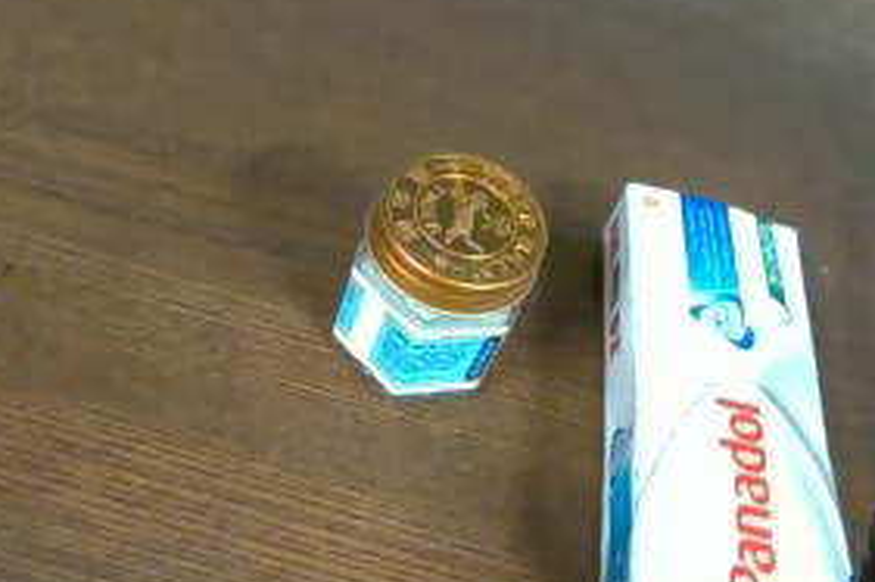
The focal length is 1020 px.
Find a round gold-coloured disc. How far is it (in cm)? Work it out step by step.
Position in the image: (459, 219)
Edges: (383, 196), (537, 273)
Size in the image = √((537 - 383)² + (273 - 196)²) = 172 px
Physical size ≈ 3.8 cm
Distance = focal length × physical size / size in the image = 1020 × 3.8 / 172 = 22.5 cm
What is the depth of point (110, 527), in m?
0.217
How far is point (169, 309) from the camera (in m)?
0.256
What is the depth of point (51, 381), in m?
0.236
